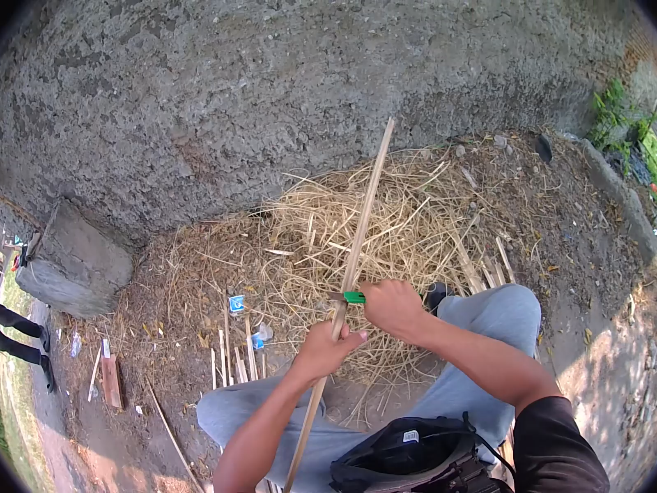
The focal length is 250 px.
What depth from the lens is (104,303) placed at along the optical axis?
0.89 metres

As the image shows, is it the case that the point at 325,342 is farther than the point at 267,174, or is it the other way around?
the point at 267,174

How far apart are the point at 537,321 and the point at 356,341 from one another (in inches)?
12.75

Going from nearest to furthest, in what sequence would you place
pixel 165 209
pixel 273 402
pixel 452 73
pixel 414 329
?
pixel 273 402 < pixel 414 329 < pixel 452 73 < pixel 165 209

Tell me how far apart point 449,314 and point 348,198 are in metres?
0.52

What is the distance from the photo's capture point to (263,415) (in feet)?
0.97

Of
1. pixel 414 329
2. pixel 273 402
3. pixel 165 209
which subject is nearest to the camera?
pixel 273 402

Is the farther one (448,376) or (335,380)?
(335,380)

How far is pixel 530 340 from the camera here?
30.0cm

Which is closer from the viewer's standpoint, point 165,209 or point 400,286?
point 400,286

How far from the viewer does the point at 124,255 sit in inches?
38.42

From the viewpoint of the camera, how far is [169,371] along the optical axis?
82.7 cm

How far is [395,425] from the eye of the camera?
315 mm

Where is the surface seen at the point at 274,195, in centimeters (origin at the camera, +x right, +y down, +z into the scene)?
(-23.1, -22.0, 106.4)

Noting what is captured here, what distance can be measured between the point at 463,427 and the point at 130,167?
117.3 centimetres

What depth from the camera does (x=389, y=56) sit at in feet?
2.12

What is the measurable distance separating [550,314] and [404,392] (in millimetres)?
649

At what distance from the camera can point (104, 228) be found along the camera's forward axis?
32.83 inches

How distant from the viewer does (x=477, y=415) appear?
0.30 meters

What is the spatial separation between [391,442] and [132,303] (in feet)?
3.94

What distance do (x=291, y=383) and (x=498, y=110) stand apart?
1.38 metres

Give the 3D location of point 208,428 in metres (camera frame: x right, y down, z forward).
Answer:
(-0.207, 0.309, 0.313)

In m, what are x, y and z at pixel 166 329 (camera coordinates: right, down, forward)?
(-0.700, 0.357, 0.887)
